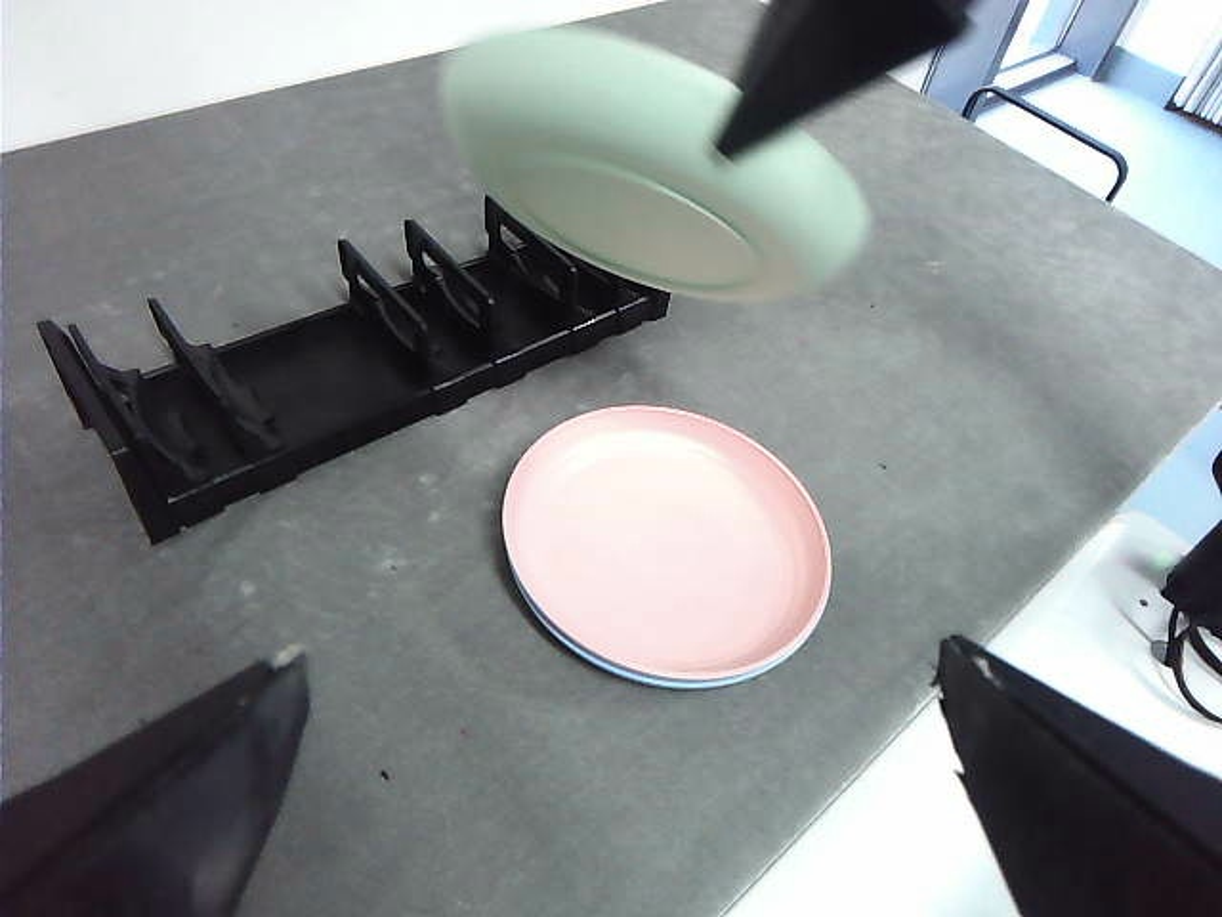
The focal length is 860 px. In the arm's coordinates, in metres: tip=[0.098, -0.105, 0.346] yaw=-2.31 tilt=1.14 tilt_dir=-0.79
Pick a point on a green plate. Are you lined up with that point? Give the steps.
Green plate: at (648, 180)
Spot straight below the gripper: below the picture
Gap right in the picture ≈ 0.015 m
Gap up in the picture ≈ 0.273 m
Picture right, in the arm's axes = (cos(yaw), sin(yaw)) = (cos(-2.31), sin(-2.31)) = (-0.674, -0.739)
Picture up, in the arm's axes = (-sin(yaw), cos(yaw)) = (0.739, -0.674)
Move = gap right × picture right + gap up × picture up = 0.015 × (-0.674, -0.739) + 0.273 × (0.739, -0.674) = (0.192, -0.195) m
Goal = tip + move = (0.098, -0.105) + (0.192, -0.195) = (0.290, -0.300) m
Length of the move = √(0.192² + (-0.195)²) = 0.274 m
Lined up (within 0.02 m)? 0.274 ≥ 0.02, so no
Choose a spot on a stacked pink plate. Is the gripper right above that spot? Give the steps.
Stacked pink plate: at (671, 543)
Spot straight below the gripper: below the picture
Gap right in the picture ≈ 0.060 m
Gap up in the picture ≈ 0.278 m
Picture right, in the arm's axes = (cos(yaw), sin(yaw)) = (cos(-2.31), sin(-2.31)) = (-0.674, -0.739)
Picture up, in the arm's axes = (-sin(yaw), cos(yaw)) = (0.739, -0.674)
Move = gap right × picture right + gap up × picture up = 0.060 × (-0.674, -0.739) + 0.278 × (0.739, -0.674) = (0.165, -0.232) m
Goal = tip + move = (0.098, -0.105) + (0.165, -0.232) = (0.263, -0.337) m
Length of the move = √(0.165² + (-0.232)²) = 0.285 m
Lined up (within 0.02 m)? 0.285 ≥ 0.02, so no
